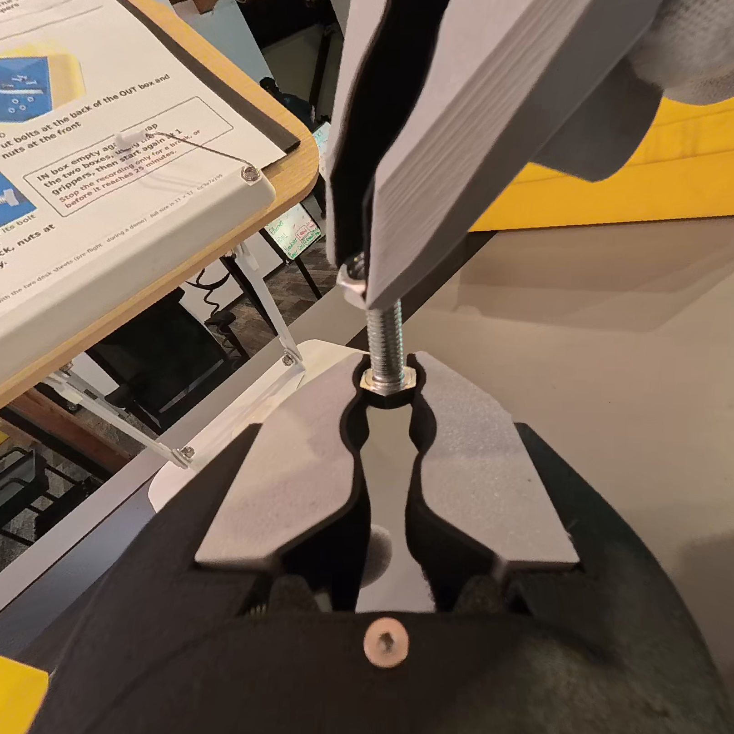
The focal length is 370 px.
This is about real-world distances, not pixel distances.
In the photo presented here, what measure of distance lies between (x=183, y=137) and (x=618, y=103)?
283mm

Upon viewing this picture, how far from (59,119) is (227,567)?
1.079 feet

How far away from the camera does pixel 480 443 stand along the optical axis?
0.084 metres

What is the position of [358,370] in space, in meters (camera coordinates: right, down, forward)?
(-0.002, 0.002, 0.116)

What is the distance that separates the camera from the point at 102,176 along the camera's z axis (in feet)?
0.822

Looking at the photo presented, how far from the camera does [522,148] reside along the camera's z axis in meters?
0.061

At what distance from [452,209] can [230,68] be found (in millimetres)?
333

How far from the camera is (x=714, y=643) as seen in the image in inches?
4.69

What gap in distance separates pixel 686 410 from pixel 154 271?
1.015 ft

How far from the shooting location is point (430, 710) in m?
0.040

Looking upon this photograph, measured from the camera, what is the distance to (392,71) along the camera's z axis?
82mm

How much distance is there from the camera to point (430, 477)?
3.00 inches

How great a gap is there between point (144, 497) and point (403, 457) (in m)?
0.268

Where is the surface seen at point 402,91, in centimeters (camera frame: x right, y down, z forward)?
(0.8, -6.1, 8.5)

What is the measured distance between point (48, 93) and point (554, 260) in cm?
40.2

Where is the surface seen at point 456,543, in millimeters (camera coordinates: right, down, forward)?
(16, 32, 63)

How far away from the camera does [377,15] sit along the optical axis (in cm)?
7.7

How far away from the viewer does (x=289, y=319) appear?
11.656 ft
